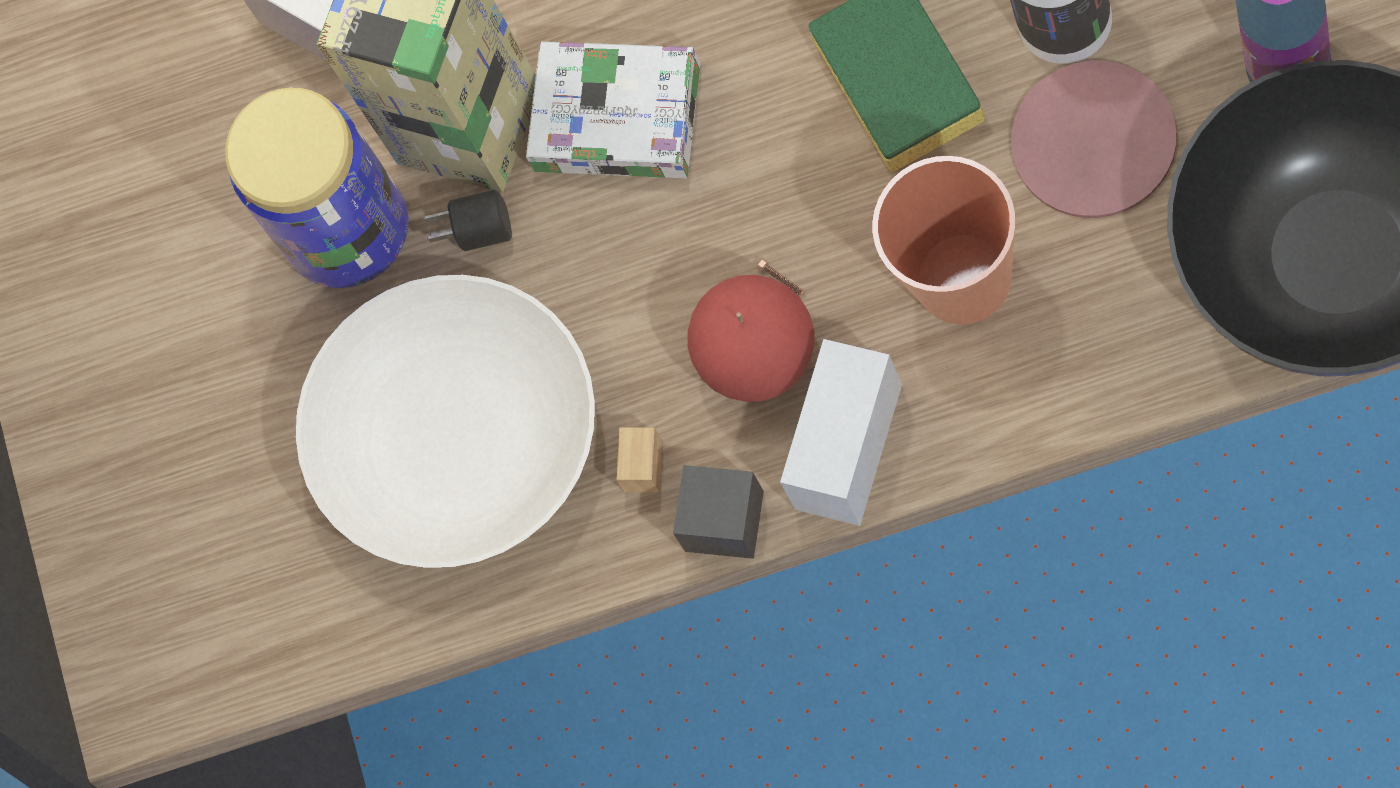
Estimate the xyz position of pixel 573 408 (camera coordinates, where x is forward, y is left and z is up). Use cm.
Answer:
(259.5, 7.2, -0.8)

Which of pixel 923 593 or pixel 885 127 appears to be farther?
pixel 923 593

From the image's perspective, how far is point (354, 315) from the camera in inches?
103.07

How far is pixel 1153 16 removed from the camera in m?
2.628

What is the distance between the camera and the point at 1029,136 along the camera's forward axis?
261.5 cm

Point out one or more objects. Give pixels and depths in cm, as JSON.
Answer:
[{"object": "box", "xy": [613, 109], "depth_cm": 263.8}, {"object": "bowl", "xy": [445, 421], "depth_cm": 262.3}]

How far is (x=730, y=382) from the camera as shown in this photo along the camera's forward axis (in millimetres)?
2553

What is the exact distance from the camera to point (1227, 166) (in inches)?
100.89

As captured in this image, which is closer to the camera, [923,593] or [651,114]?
[651,114]

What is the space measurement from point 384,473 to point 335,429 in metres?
0.038

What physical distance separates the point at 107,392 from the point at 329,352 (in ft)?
0.478

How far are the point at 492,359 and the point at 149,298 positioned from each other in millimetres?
214

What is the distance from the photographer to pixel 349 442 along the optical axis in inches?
103.20

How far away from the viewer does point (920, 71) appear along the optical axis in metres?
2.612

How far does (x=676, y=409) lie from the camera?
2606mm

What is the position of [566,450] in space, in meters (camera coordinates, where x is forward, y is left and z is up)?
(2.591, 0.076, -0.032)

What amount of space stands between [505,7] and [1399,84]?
534mm

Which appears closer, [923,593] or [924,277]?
[924,277]
